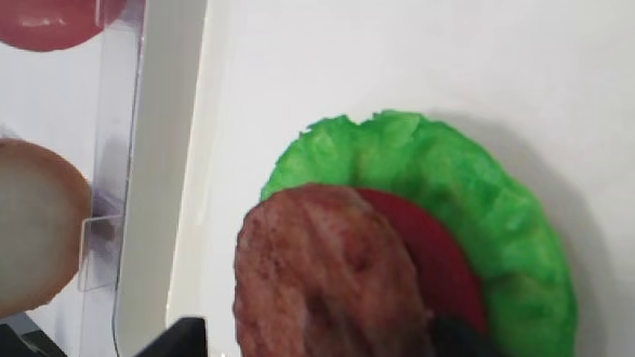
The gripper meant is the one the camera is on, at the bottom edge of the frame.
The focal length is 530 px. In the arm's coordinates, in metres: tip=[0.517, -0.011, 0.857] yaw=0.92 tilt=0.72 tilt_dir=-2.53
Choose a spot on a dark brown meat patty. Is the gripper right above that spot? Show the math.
Dark brown meat patty: at (330, 311)
Going straight down, the gripper lands at: (318, 350)
Gap right in the image: about 0.003 m
Gap up in the image: about 0.011 m
Image right, in the arm's axes = (cos(yaw), sin(yaw)) = (cos(0.92), sin(0.92)) = (0.606, 0.796)
Image up, in the arm's axes = (-sin(yaw), cos(yaw)) = (-0.796, 0.606)
Move = gap right * image right + gap up * image up = 0.003 * (0.606, 0.796) + 0.011 * (-0.796, 0.606) = (-0.007, 0.009) m
Target = tip + move = (0.517, -0.011) + (-0.007, 0.009) = (0.510, -0.002) m
Length of the move = sqrt((-0.007)^2 + 0.009^2) = 0.011 m
Lined up (within 0.02 m)? 0.011 < 0.02, so yes
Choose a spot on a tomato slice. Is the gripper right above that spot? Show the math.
Tomato slice: at (41, 26)
Going straight down, the gripper lands at: (318, 350)
Gap right in the image: about -0.174 m
Gap up in the image: about 0.096 m
Image right, in the arm's axes = (cos(yaw), sin(yaw)) = (cos(0.92), sin(0.92)) = (0.606, 0.796)
Image up, in the arm's axes = (-sin(yaw), cos(yaw)) = (-0.796, 0.606)
Move = gap right * image right + gap up * image up = -0.174 * (0.606, 0.796) + 0.096 * (-0.796, 0.606) = (-0.182, -0.080) m
Target = tip + move = (0.517, -0.011) + (-0.182, -0.080) = (0.335, -0.091) m
Length of the move = sqrt((-0.182)^2 + (-0.080)^2) = 0.199 m
Lined up (within 0.02 m)? 0.199 >= 0.02, so no
